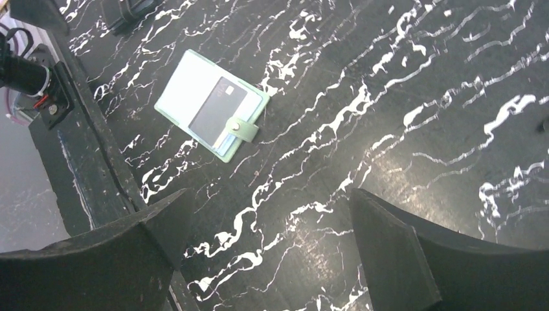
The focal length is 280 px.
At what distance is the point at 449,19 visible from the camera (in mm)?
302

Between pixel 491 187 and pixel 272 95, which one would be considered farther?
pixel 272 95

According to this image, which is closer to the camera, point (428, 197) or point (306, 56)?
point (428, 197)

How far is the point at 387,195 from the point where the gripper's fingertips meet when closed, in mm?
188

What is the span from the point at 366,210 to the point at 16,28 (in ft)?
2.557

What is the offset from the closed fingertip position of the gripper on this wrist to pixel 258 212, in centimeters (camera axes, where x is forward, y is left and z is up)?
(19.2, 1.8, -4.7)

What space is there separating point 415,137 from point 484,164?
67mm

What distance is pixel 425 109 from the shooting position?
29.5 centimetres

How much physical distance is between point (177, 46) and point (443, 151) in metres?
0.398

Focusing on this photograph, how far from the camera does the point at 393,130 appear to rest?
0.303m

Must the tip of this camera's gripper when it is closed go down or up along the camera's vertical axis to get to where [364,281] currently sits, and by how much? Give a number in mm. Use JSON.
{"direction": "down", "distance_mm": 107}

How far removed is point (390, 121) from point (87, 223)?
46.5 centimetres

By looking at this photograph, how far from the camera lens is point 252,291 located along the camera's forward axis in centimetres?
32.7

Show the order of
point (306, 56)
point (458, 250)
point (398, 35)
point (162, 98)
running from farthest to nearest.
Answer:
point (162, 98) → point (306, 56) → point (398, 35) → point (458, 250)

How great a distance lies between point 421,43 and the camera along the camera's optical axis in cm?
30.8

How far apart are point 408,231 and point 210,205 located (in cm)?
31.2

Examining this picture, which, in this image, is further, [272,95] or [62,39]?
[62,39]

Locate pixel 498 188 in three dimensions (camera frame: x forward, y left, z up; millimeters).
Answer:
(260, -210, -28)

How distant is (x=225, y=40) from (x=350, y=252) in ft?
1.086

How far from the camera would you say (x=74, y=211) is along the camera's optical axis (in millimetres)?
455

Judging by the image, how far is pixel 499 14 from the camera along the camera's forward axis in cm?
28.6

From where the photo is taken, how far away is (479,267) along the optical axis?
56mm

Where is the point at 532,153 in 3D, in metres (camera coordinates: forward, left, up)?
(0.256, -0.237, 0.005)

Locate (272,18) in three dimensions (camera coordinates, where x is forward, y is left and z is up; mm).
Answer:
(386, 4, 193)

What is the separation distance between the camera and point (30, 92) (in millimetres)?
514

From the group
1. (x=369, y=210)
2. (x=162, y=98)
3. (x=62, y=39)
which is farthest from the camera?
(x=62, y=39)

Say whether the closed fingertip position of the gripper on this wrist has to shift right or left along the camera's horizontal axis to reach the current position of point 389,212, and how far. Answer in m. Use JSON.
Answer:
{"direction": "right", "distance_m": 0.044}
